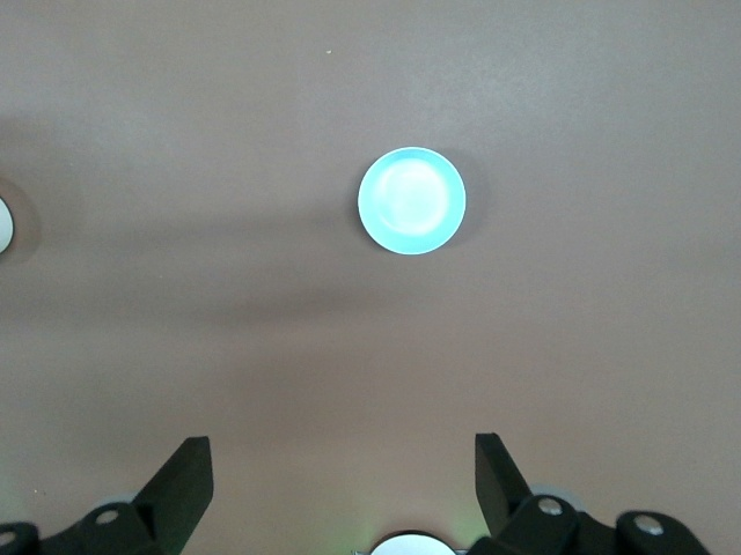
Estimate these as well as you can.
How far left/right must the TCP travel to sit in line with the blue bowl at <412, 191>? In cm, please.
6.1 cm right
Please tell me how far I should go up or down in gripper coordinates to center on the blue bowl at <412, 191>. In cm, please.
12.1 cm up
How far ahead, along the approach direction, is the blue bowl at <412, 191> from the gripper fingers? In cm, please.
38.6 cm
